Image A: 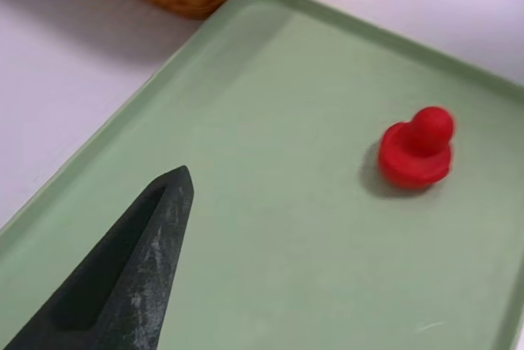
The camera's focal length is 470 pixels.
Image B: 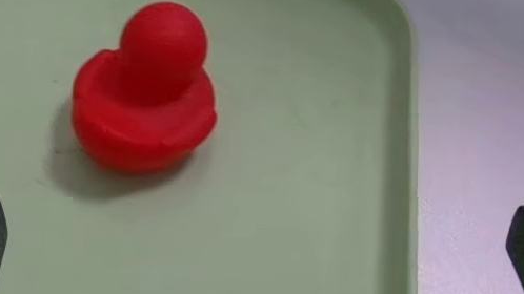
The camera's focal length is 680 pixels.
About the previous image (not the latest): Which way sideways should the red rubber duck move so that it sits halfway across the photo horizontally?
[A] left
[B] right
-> A
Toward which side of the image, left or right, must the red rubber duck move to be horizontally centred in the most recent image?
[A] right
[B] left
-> A
